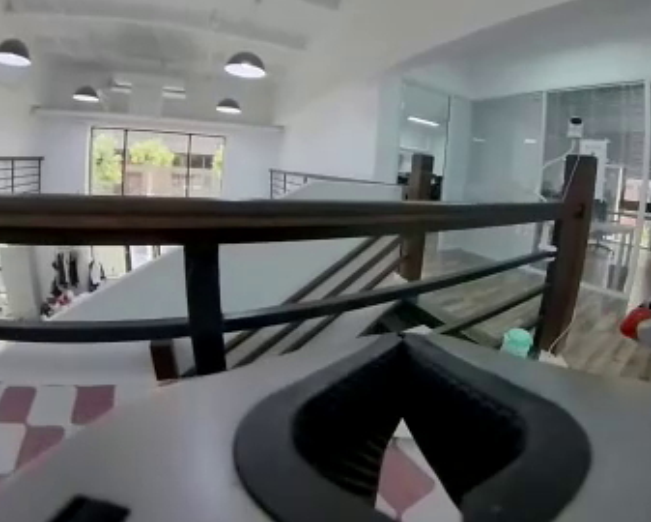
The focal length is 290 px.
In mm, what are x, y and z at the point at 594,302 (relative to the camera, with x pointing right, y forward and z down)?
(2720, 2278, 593)

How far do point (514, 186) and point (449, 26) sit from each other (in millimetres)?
2402

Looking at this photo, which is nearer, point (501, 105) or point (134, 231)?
point (134, 231)

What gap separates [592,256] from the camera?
97.19 inches

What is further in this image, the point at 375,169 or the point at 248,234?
the point at 375,169

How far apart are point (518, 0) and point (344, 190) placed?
1.848m

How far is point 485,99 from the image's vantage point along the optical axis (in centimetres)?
335.7

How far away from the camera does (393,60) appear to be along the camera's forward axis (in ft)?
7.660

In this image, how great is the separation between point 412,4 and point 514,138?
87.72 inches

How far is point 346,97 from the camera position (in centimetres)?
377.3

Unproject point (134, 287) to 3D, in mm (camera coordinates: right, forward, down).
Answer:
(-1292, 1937, 214)

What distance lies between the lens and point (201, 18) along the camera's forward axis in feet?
12.827

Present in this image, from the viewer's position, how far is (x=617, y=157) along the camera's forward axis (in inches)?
77.10

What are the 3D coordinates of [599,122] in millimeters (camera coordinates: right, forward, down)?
(2956, 2026, -1410)

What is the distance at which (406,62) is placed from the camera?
226.5cm

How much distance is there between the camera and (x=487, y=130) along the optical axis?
3437 millimetres

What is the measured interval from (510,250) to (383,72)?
276.7cm

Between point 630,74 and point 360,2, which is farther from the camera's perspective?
point 360,2

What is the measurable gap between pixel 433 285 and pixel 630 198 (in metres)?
3.083

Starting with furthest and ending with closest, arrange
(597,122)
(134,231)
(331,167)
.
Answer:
(331,167) → (597,122) → (134,231)

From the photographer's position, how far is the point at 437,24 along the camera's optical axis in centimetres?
173.0

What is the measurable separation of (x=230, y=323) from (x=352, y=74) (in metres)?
3.512

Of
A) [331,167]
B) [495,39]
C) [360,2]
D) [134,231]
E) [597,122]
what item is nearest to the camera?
[134,231]
